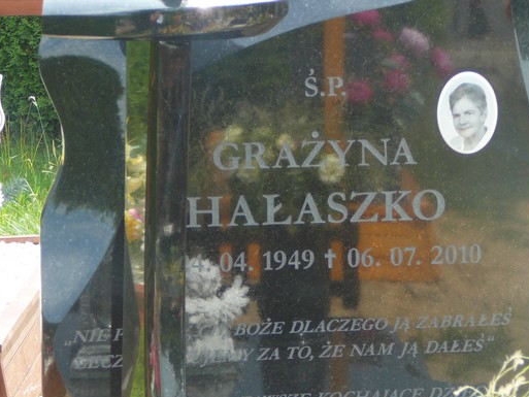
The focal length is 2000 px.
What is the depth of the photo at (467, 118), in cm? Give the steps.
Opposite edges: (467, 71), (467, 154)
Real size ≈ 14.5 cm
Apparent size = 154 - 71 = 83 px
Distance = focal length · real size / apparent size = 2000 · 14.5 / 83 = 349.4 cm
